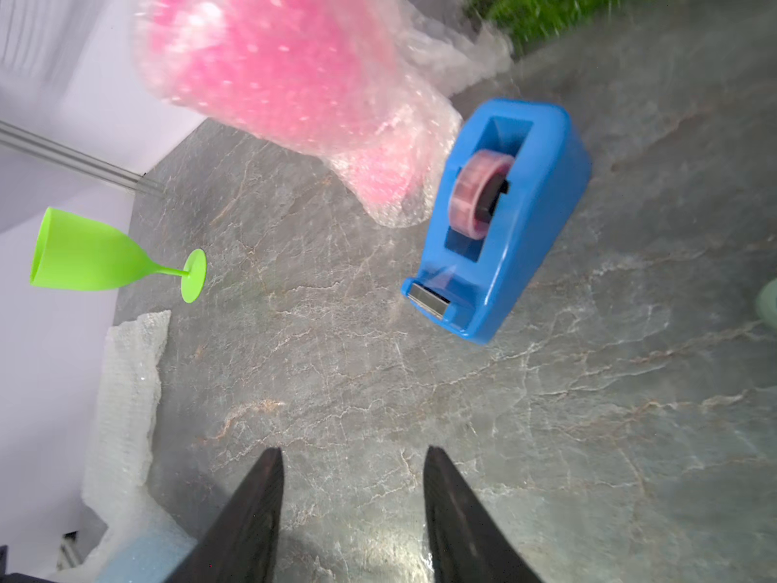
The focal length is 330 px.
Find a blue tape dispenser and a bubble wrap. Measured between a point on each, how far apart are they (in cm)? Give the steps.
Blue tape dispenser: at (517, 166), depth ≈ 15.5 cm
Bubble wrap: at (310, 74), depth ≈ 13.9 cm
Gap in the image plane ≈ 10.1 cm
Depth gap = 15.5 - 13.9 = 1.6 cm
Total distance = sqrt(gap in the image plane^2 + depth gap^2) = sqrt(10.1^2 + 1.6^2) = 10.2 cm
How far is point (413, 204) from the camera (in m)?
0.234
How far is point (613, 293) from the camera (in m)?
0.162
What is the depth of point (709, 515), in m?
0.131
